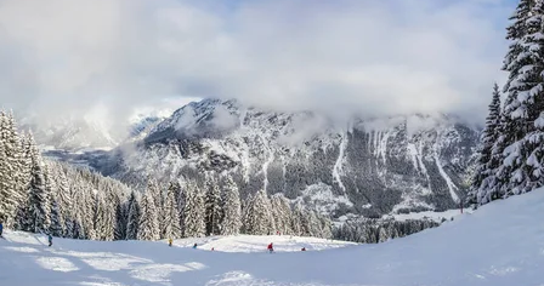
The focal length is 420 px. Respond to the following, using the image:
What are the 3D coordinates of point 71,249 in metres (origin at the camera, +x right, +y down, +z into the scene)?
(-14.72, 7.79, 31.98)

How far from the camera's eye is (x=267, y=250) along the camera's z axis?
5346 cm

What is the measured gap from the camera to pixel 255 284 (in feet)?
62.4

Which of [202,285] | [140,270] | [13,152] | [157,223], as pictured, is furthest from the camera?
[157,223]

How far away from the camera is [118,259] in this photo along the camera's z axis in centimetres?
2734

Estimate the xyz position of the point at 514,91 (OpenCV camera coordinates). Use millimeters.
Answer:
(16099, -3430, 27322)

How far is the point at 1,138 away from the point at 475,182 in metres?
51.0

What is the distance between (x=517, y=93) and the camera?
26.7 m

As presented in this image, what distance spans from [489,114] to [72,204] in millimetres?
69738

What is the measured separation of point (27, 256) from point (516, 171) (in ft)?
100

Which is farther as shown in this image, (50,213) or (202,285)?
(50,213)

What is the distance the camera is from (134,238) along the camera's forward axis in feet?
259

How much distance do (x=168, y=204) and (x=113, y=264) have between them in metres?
53.7

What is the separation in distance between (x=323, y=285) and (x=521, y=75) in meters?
19.3

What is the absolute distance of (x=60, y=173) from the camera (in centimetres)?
8004

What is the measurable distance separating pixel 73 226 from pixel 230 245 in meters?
33.4

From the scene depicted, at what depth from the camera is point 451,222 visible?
82.0ft

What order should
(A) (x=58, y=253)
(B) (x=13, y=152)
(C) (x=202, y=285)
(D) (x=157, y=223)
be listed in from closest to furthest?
(C) (x=202, y=285) < (A) (x=58, y=253) < (B) (x=13, y=152) < (D) (x=157, y=223)

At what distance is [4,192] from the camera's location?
158 ft

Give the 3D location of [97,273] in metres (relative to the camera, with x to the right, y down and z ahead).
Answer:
(-8.84, 6.63, 22.12)

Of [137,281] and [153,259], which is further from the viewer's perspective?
[153,259]

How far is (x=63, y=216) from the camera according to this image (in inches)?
2797

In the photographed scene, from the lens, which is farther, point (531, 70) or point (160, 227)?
point (160, 227)
